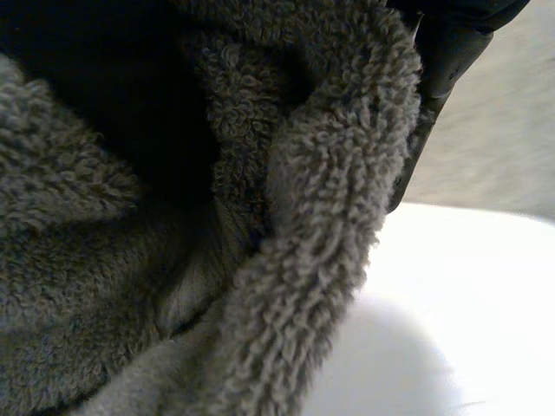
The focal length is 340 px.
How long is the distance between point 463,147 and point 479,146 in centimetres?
2.1

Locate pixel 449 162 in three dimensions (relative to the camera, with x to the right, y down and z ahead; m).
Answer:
(0.251, -0.061, 0.487)

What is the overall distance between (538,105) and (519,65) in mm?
60

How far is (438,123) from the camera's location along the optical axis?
0.48 m

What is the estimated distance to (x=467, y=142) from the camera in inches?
18.79

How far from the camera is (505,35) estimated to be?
43.9cm

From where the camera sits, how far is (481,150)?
0.48 metres

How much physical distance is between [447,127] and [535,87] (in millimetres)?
118

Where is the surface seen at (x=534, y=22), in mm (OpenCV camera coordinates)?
(332, -233, 432)

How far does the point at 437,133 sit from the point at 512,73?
0.12 m

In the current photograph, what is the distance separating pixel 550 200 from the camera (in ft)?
1.58

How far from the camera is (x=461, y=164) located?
1.593 ft

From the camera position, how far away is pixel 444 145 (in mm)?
482

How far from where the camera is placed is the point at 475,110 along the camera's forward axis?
18.34 inches

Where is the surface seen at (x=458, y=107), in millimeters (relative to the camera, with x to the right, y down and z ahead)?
(253, -135, 468)

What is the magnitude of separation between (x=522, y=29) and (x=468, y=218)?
10.00 inches

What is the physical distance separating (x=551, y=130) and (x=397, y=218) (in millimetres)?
261

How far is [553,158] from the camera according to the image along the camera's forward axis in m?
0.47
